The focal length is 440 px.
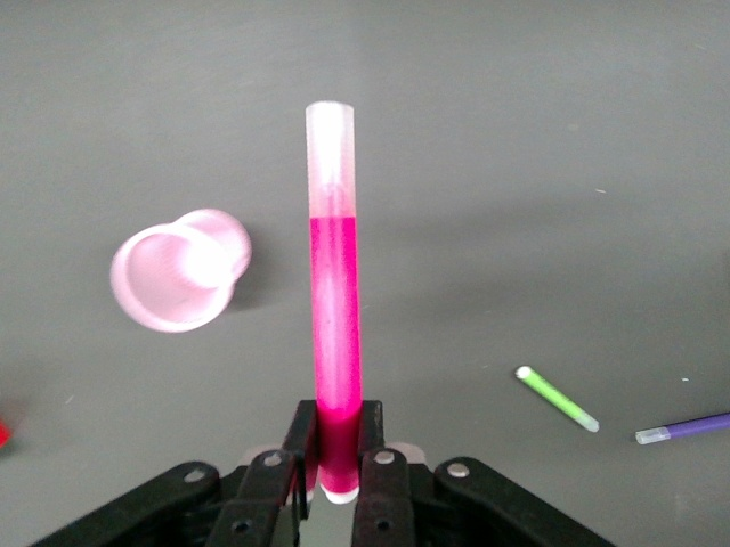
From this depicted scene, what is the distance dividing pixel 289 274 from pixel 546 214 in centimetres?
27.7

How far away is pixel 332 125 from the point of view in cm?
13.9

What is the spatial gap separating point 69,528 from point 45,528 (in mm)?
621

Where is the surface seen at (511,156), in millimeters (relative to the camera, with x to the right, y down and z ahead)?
(143, -122, 441)

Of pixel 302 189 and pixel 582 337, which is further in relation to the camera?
pixel 582 337

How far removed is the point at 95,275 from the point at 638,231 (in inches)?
22.67

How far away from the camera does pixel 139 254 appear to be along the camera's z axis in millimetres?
372

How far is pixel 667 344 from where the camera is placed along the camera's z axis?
0.52 metres

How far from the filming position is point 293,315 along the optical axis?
18.85 inches

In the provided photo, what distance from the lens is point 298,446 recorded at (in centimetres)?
12.9

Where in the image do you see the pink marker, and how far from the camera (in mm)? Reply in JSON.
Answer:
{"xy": [332, 285], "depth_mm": 141}

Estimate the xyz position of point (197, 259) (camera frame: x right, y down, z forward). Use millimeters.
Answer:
(-174, -20, 450)

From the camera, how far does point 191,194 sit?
43.3 cm

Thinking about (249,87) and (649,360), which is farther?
(649,360)

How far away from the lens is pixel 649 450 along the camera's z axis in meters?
0.57

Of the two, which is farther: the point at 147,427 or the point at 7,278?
the point at 147,427

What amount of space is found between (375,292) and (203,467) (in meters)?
0.37

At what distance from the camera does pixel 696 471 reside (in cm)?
58.2
